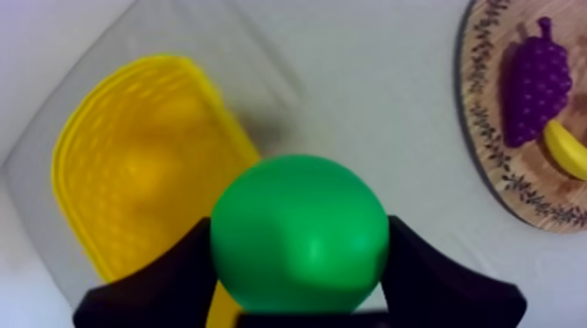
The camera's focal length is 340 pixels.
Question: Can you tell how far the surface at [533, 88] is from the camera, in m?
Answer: approximately 0.249 m

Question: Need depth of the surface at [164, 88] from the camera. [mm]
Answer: approximately 284 mm

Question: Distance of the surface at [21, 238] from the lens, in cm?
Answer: approximately 39.8 cm

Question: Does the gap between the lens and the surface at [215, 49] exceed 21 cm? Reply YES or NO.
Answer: YES

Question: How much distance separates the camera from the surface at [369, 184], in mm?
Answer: approximately 329 mm

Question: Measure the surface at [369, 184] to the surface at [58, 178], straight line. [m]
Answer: approximately 0.297 m

